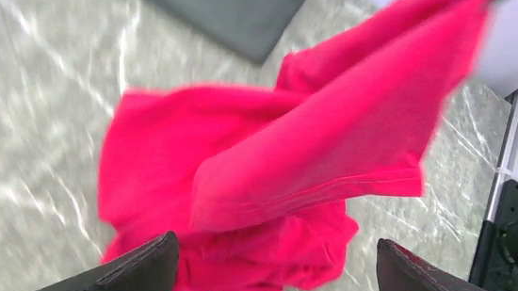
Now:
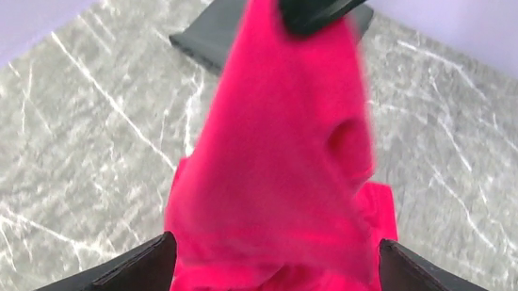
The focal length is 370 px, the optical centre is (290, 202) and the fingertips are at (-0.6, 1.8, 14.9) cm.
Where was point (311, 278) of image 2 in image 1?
[267, 228]
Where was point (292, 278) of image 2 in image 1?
[249, 228]
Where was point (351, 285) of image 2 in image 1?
[308, 237]
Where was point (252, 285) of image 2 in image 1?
[207, 234]
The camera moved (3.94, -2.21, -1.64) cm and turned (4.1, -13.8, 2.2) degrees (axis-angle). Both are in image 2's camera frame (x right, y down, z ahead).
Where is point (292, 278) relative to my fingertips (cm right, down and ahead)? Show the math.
Match in image 1: (249, 228)
Lens distortion: small
With the camera's turn undone = (249, 228) rotated by (-4.1, 13.8, -2.2) degrees = (340, 255)
Disparity in x = 340 - 292 = 48 px
Pixels from centre = 340 - 290 = 50 px
Depth = (focal length * move right - pixels from centre * move ahead) / disparity = (370 * 3.94 - 50 * (-1.64)) / 48 = (1457.8 - (-82)) / 48 = 1539.8 / 48 = 32.1 cm
Right of the camera = (x - centre x) * depth / focal length = (292 - 290) * 32.1 / 370 = 0.2 cm
Down from the camera = (y - centre y) * depth / focal length = (278 - 202) * 32.1 / 370 = 6.6 cm
Offset = (right, down, depth) - fingertips = (0.2, 6.6, 32.1) - (-0.6, 1.8, 14.9) = (0.8, 4.8, 17.2) cm
Between the fingers? no
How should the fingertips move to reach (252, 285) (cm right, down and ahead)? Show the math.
Match in image 1: (207, 234)
Lens distortion: small
With the camera's turn undone = (207, 234) rotated by (-4.1, 13.8, -2.2) degrees = (299, 261)
Disparity in x = 299 - 252 = 47 px
Pixels from centre = 299 - 290 = 9 px
Depth = (focal length * move right - pixels from centre * move ahead) / disparity = (370 * 3.94 - 9 * (-1.64)) / 47 = (1457.8 - (-14.76)) / 47 = 1472.56 / 47 = 31.3 cm
Right of the camera = (x - centre x) * depth / focal length = (252 - 290) * 31.3 / 370 = -3.2 cm
Down from the camera = (y - centre y) * depth / focal length = (285 - 202) * 31.3 / 370 = 7.0 cm
Offset = (right, down, depth) - fingertips = (-3.2, 7.0, 31.3) - (-0.6, 1.8, 14.9) = (-2.6, 5.2, 16.4) cm
Between the fingers? no
